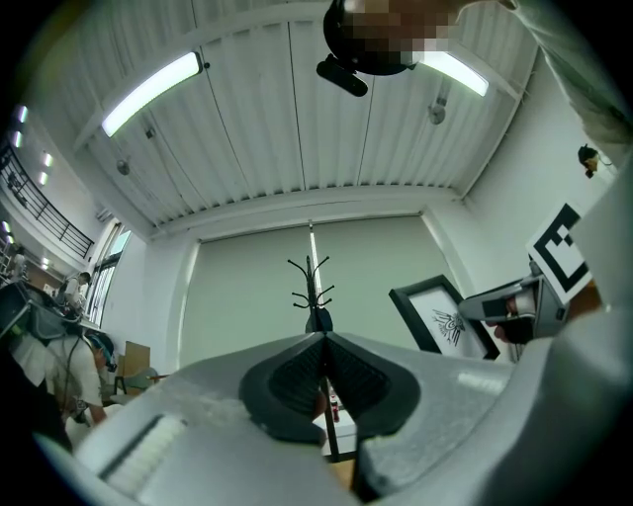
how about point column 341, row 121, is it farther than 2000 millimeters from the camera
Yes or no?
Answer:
No
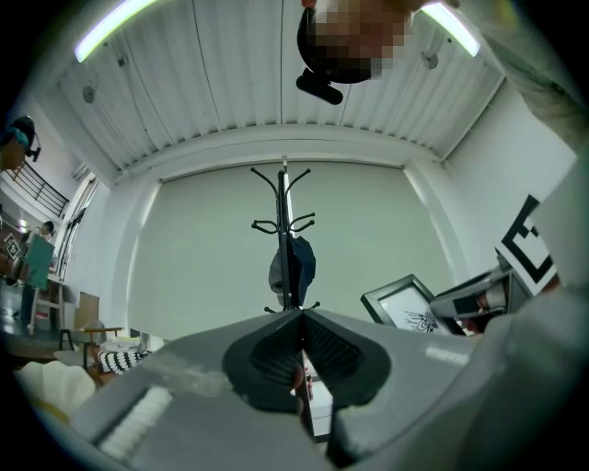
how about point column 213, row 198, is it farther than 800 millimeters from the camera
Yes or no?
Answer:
Yes
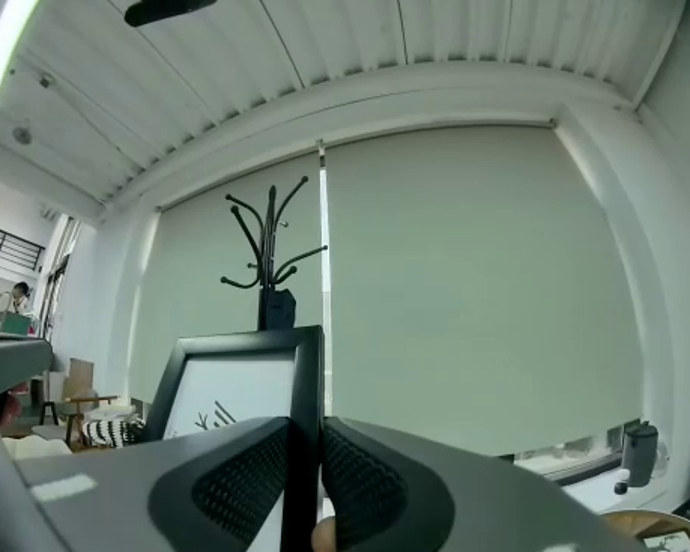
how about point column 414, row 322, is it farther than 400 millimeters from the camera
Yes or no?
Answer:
Yes
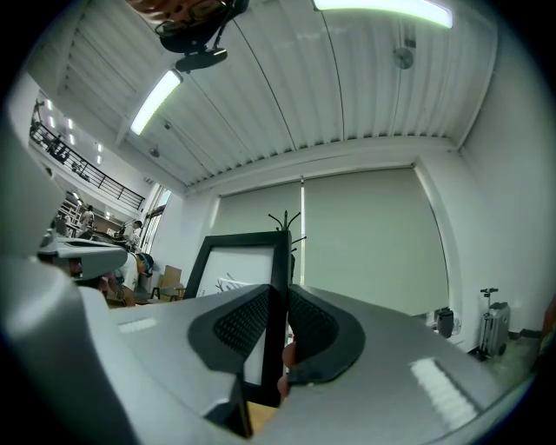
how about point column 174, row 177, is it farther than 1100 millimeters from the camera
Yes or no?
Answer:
Yes
